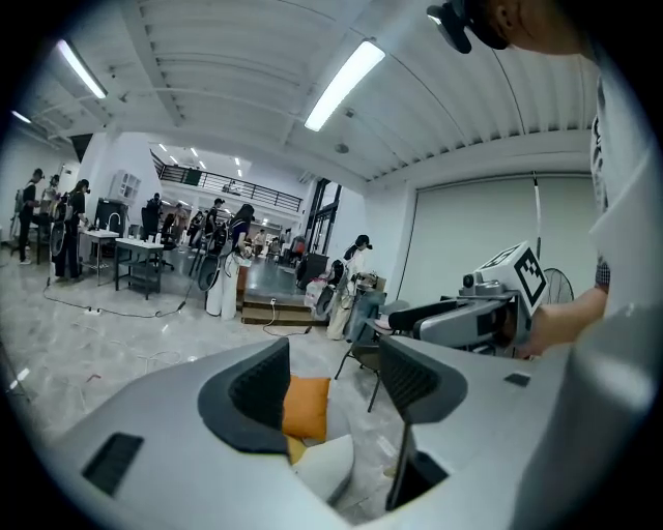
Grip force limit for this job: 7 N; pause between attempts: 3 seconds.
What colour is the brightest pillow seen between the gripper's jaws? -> Orange
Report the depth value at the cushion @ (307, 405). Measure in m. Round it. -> 0.7 metres
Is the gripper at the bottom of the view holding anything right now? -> It doesn't appear to be holding anything, as its jaws are open with a gap between them.
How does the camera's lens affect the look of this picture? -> It gives a wide fisheye view with curved lines and dark, rounded corners.
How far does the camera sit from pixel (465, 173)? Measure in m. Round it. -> 1.4 metres
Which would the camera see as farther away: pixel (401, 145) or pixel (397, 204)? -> Pixel (397, 204)
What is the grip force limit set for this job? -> 7 N
